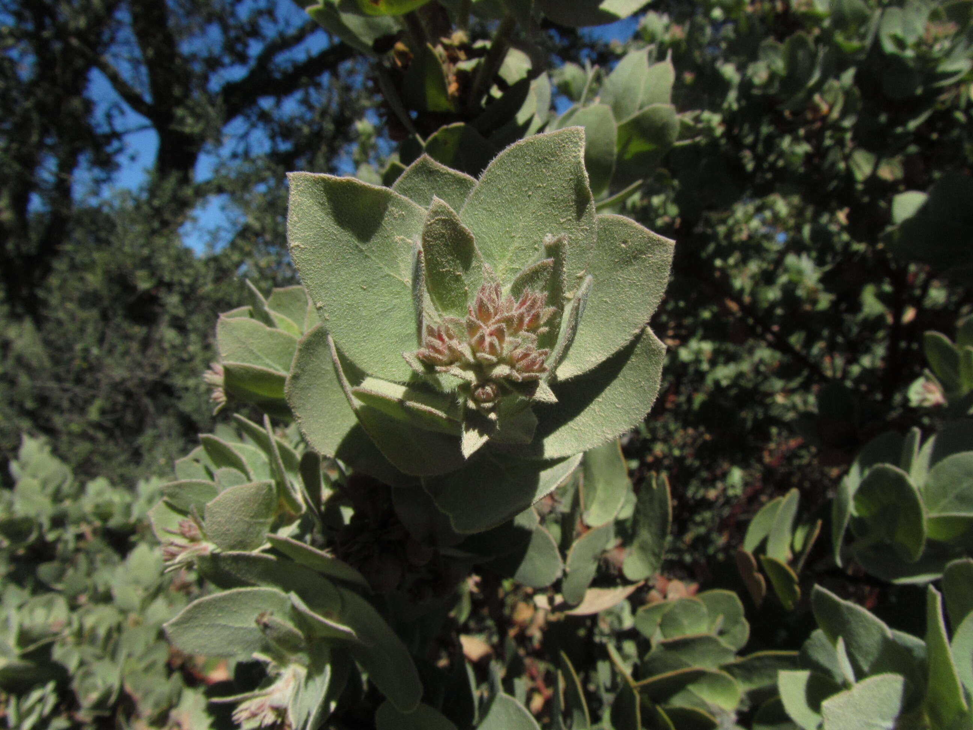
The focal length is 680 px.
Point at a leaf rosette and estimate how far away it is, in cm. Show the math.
Location: (473, 325)
Opposite edges: (295, 360), (663, 287)
Span in pixels = sqrt((663 - 295)^2 + (360 - 287)^2) = 375 px
Actual span: about 7.7 cm
Distance = focal length * actual span / span in pixels = 680 * 7.7 / 375 = 14.0 cm
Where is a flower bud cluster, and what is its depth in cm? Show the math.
Location: (491, 344)
Opposite edges: (436, 371), (555, 309)
Span in pixels = sqrt((555 - 436)^2 + (371 - 309)^2) = 134 px
Actual span: about 2.6 cm
Distance = focal length * actual span / span in pixels = 680 * 2.6 / 134 = 13.2 cm
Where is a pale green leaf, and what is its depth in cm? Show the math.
Location: (357, 266)
Opposite edges: (328, 176), (394, 379)
Span in pixels = sqrt((394 - 328)^2 + (379 - 176)^2) = 213 px
Actual span: about 4.3 cm
Distance = focal length * actual span / span in pixels = 680 * 4.3 / 213 = 13.7 cm
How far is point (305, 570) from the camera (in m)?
0.163
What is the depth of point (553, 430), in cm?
14.6
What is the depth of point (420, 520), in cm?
16.6
